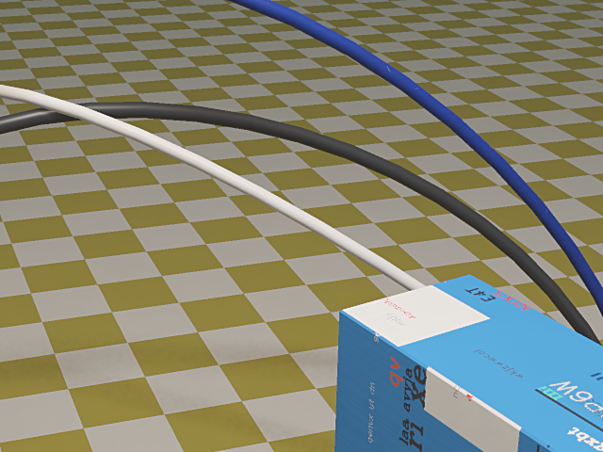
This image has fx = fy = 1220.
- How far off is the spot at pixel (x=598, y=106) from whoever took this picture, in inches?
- 54.9 inches.
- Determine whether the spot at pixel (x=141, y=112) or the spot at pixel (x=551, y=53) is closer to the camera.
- The spot at pixel (x=141, y=112).
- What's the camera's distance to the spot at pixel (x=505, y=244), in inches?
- 25.3 inches.
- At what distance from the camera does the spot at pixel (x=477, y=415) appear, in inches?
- 15.4 inches.
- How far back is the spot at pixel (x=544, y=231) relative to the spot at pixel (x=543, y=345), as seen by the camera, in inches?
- 24.2 inches.
